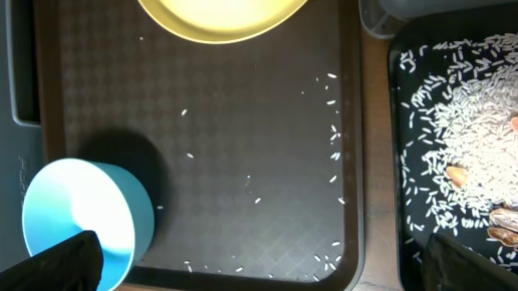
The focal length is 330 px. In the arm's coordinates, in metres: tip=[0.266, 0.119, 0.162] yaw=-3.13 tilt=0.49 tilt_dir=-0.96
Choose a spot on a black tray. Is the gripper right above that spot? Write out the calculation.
Black tray: pixel (411, 273)
Spot straight below the gripper: (320, 180)
Gap right in the image ≈ 0.067 m
Gap up in the image ≈ -0.067 m
Image right, in the arm's axes = (cos(yaw), sin(yaw)) = (cos(-3.13), sin(-3.13)) = (-1.000, -0.012)
Image up, in the arm's axes = (-sin(yaw), cos(yaw)) = (0.012, -1.000)
Move = gap right × image right + gap up × image up = 0.067 × (-1.000, -0.012) + (-0.067) × (0.012, -1.000) = (-0.068, 0.066) m
Goal = tip + move = (0.266, 0.119) + (-0.068, 0.066) = (0.198, 0.185) m
Distance to move = √((-0.068)² + 0.066²) = 0.095 m
Lined up (within 0.02 m)? 0.095 ≥ 0.02, so no
